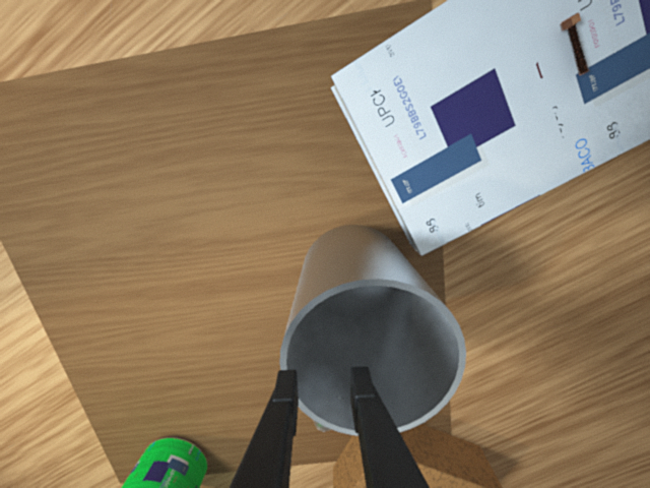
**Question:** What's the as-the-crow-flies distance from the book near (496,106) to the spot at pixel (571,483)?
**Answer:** 15.5 inches.

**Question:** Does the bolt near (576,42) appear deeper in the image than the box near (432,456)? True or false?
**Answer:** False.

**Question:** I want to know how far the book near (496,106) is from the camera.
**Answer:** 6.7 inches.

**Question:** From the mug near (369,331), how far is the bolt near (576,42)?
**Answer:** 8.7 inches.

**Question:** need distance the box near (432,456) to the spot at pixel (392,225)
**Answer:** 8.1 inches.

